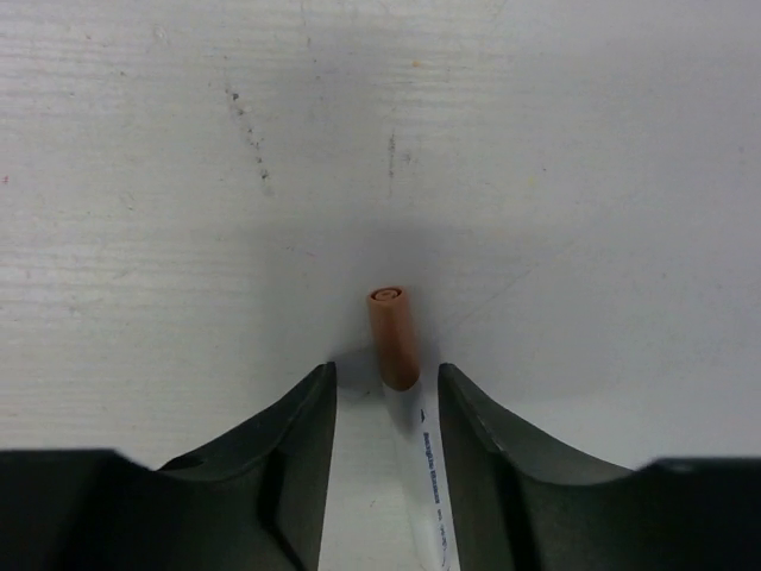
**Question:** Side offset from my fingertips to the orange cap in inches?
**Answer:** Right 0.1 inches.

